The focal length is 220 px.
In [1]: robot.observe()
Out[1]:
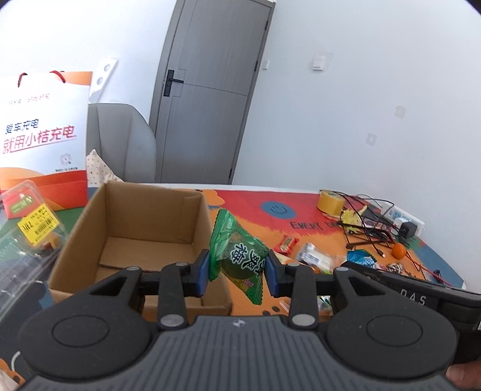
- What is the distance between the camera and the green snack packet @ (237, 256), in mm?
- 132 mm
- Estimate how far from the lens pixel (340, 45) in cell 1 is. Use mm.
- 946 mm
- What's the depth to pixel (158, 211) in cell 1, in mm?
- 319 mm
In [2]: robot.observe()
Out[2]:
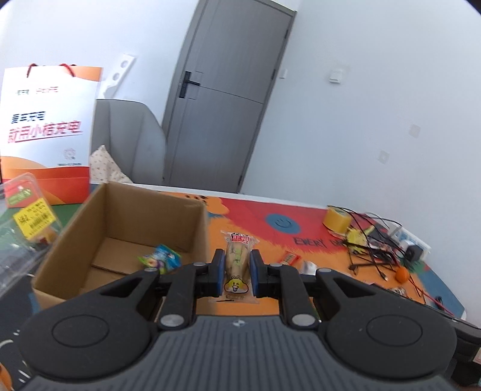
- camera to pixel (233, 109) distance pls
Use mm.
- 1854 mm
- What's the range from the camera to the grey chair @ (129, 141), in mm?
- 832 mm
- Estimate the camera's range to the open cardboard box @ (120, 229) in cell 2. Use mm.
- 306 mm
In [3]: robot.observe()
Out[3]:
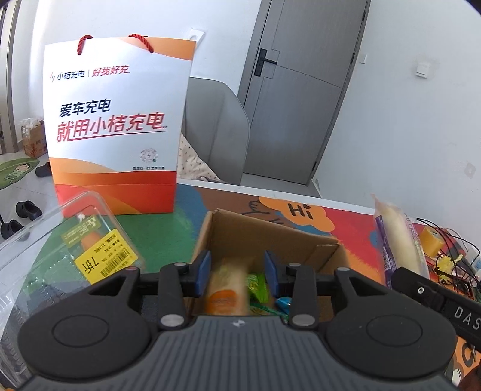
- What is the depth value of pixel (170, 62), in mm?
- 220 mm
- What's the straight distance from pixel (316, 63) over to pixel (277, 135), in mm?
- 716 mm
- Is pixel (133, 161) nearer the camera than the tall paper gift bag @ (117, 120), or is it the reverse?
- The tall paper gift bag @ (117, 120)
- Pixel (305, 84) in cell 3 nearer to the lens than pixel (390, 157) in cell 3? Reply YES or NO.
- NO
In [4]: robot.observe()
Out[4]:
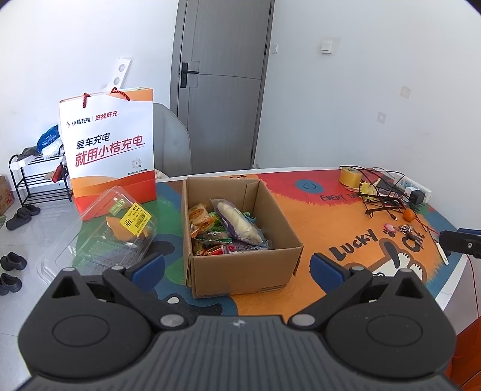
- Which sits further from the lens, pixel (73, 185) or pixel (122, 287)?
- Pixel (73, 185)
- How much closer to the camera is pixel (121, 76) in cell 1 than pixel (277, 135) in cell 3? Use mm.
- 441 mm
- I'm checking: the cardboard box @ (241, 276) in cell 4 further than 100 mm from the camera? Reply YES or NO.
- YES
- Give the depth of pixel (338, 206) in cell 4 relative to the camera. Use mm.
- 588 mm
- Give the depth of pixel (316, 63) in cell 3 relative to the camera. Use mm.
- 1459 mm
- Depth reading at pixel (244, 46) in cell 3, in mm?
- 1385 mm
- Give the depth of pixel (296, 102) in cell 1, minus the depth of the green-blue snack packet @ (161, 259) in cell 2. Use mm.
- 1066 mm
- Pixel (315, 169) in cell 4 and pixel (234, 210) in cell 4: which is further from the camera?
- Pixel (315, 169) in cell 4
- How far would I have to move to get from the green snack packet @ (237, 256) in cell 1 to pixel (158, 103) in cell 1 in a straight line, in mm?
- 1840 mm
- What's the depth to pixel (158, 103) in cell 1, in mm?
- 1634 mm
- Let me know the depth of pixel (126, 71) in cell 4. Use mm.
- 1423 mm
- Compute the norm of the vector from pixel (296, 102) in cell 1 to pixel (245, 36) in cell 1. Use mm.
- 907 mm
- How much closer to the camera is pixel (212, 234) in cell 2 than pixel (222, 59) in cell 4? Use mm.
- 1257 mm
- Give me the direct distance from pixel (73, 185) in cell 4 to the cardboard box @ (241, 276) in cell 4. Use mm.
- 375 mm
